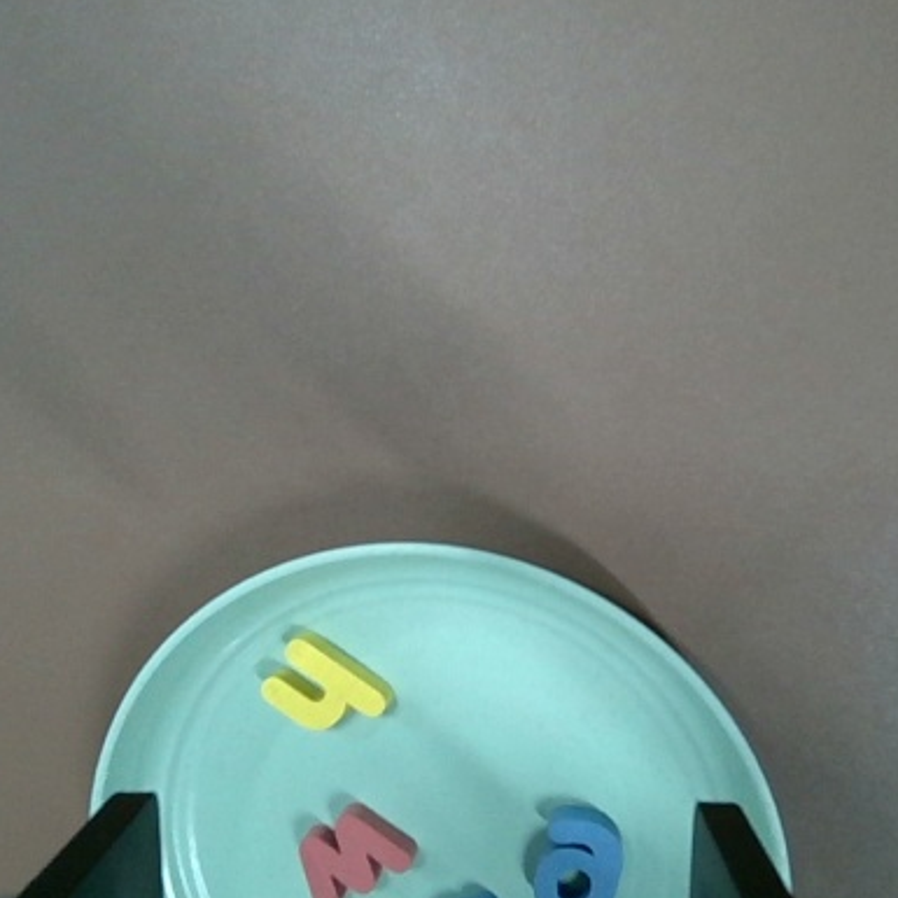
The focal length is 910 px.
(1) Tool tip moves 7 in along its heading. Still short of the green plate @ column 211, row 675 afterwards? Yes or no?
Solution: no
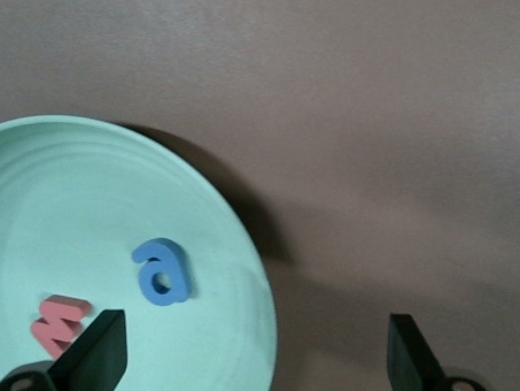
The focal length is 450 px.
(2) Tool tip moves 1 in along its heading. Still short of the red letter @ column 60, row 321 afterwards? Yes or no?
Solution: yes
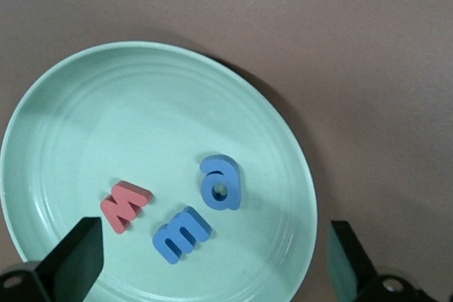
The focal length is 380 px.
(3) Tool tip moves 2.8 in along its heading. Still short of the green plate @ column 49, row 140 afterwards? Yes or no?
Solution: yes
